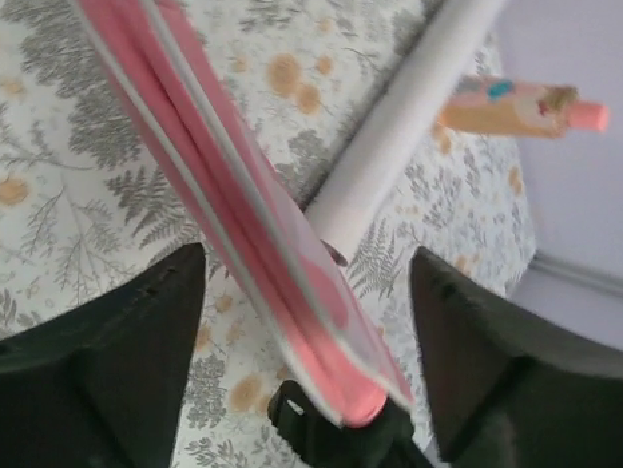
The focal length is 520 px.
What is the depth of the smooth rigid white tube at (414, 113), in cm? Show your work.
Physical span ≈ 5.9 cm
Edge pixels: (384, 95), (431, 123)
Span in the image = √((431 - 384)² + (123 - 95)²) = 55 px
Depth = focal length · physical span / span in the image = 520 · 5.9 / 55 = 55.8 cm
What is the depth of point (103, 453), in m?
0.072
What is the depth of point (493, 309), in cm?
9.3
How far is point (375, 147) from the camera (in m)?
0.538
